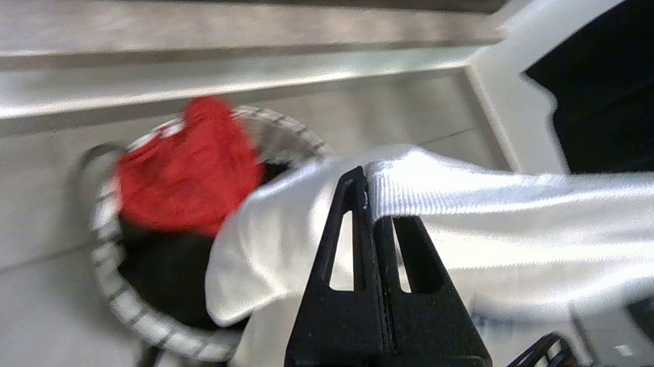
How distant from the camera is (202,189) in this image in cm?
50.2

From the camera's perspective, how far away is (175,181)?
1.631 feet

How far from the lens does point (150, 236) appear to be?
492mm

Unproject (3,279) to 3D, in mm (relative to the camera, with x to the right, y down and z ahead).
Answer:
(-560, 168, 649)

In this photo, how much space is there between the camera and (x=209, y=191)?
505 millimetres

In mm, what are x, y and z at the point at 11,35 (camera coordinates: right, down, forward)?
(-463, -218, 561)

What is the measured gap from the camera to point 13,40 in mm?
561

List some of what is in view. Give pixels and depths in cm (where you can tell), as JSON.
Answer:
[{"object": "laundry basket", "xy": [137, 323]}, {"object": "black cloth", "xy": [166, 278]}, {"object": "red cloth", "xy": [186, 162], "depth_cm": 50.7}]

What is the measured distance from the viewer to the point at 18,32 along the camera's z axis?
56.7 cm

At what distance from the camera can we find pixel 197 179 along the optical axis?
0.504 metres

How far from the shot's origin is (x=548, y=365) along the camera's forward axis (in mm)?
585
